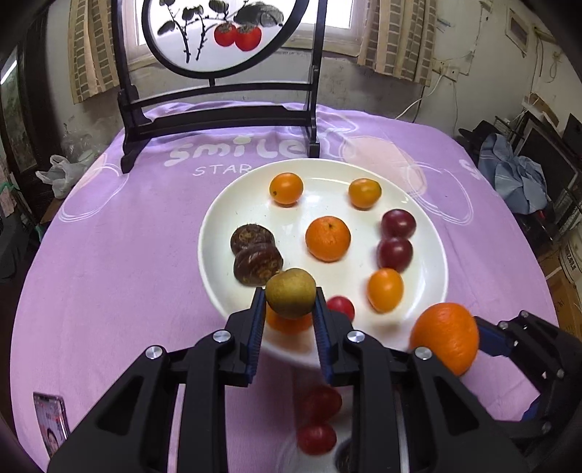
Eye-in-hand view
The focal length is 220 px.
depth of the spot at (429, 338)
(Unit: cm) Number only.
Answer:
8.8
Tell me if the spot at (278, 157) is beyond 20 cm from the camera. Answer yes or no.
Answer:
yes
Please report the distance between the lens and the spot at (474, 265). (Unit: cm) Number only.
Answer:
22.8
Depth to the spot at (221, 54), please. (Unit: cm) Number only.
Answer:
24.7
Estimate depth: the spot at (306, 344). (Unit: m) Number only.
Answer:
0.159
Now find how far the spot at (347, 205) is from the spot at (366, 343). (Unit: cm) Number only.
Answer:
22.3
